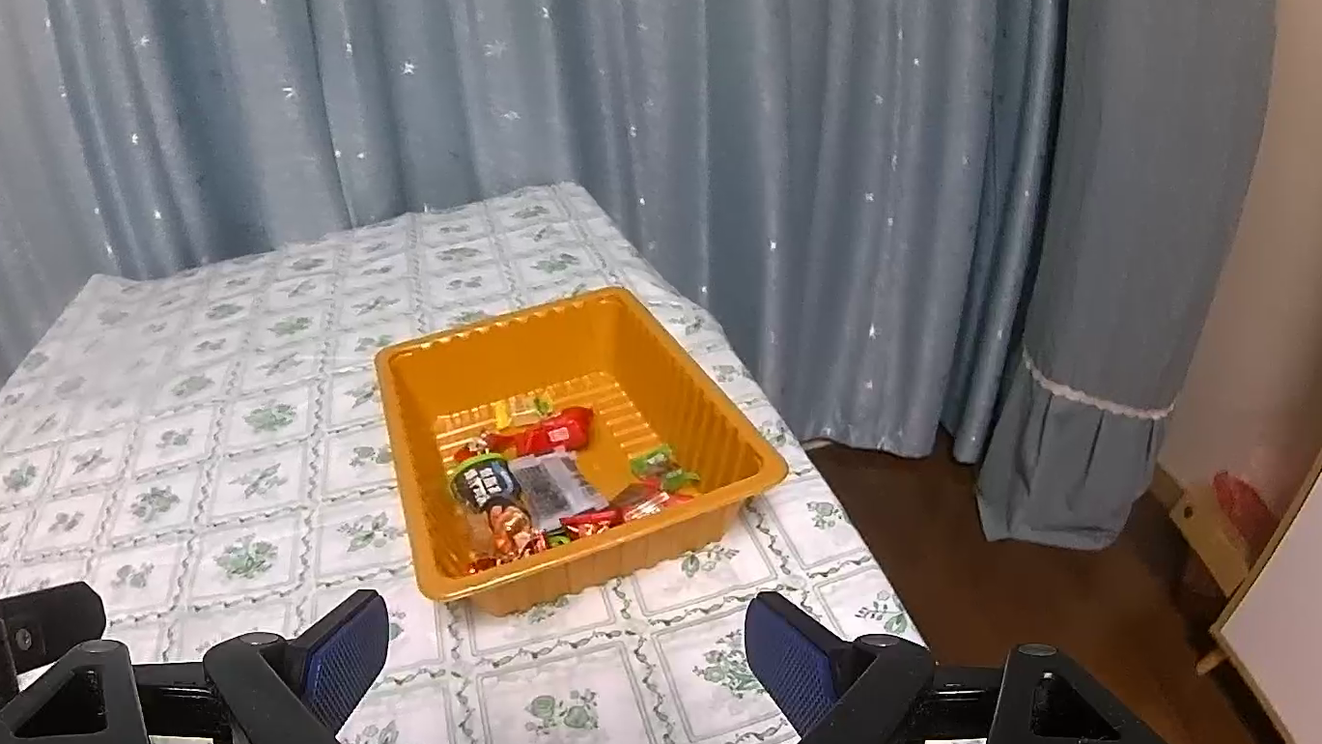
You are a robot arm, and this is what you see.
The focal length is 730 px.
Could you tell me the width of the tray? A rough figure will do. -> 9in
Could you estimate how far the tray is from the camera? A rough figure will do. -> 24in
